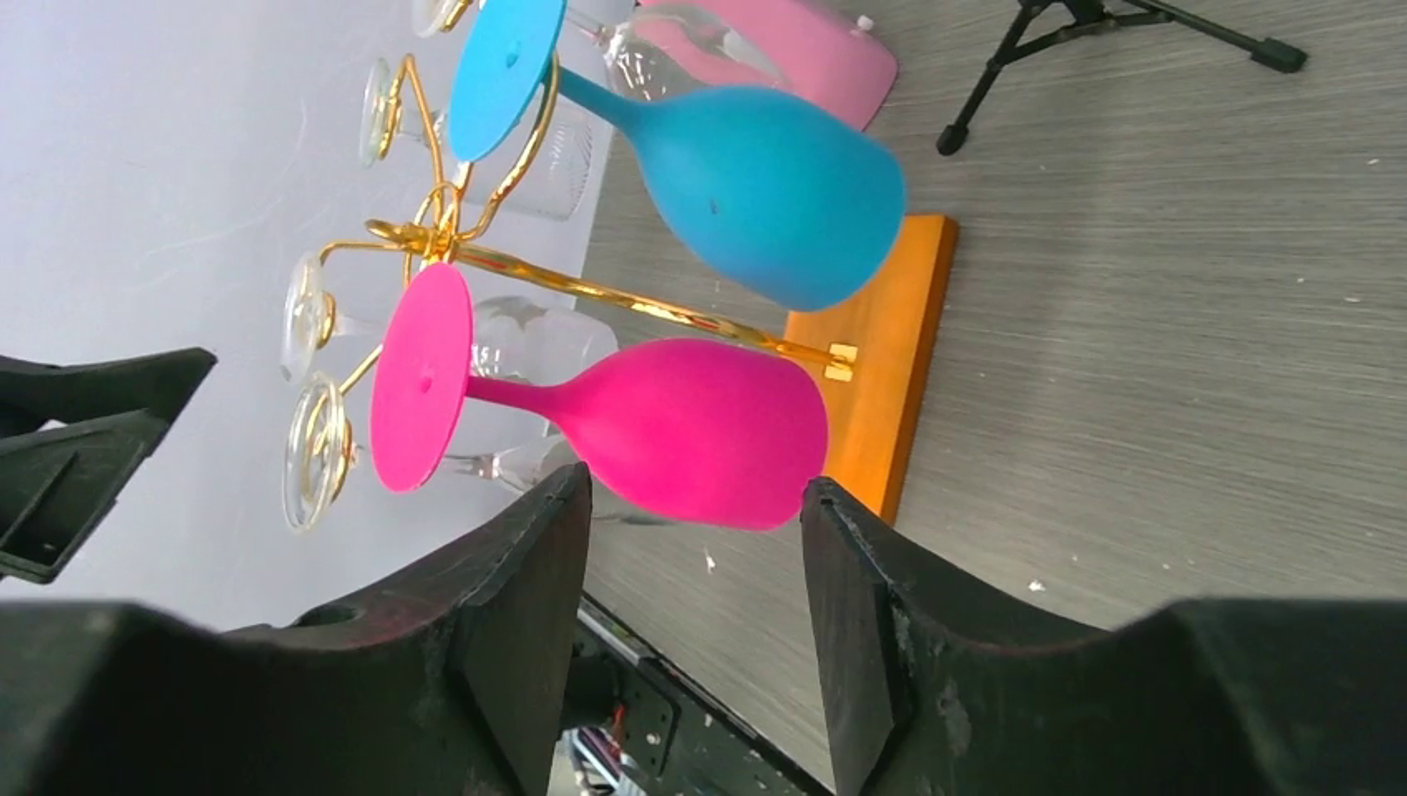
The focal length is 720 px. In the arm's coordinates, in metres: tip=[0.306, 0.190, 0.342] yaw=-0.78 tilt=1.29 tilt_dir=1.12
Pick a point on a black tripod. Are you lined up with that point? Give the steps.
Black tripod: pixel (1273, 53)
Where the gripper would land if it went straight down: (1182, 545)
Gap right in the image ≈ 0.080 m
Gap up in the image ≈ 0.234 m
Image right, in the arm's axes = (cos(yaw), sin(yaw)) = (cos(-0.78), sin(-0.78)) = (0.711, -0.703)
Image up, in the arm's axes = (-sin(yaw), cos(yaw)) = (0.703, 0.711)
Move = gap right * image right + gap up * image up = 0.080 * (0.711, -0.703) + 0.234 * (0.703, 0.711) = (0.221, 0.110) m
Goal = tip + move = (0.306, 0.190) + (0.221, 0.110) = (0.527, 0.300) m
Distance to move = sqrt(0.221^2 + 0.110^2) = 0.247 m
Lined up (within 0.02 m)? 0.247 >= 0.02, so no
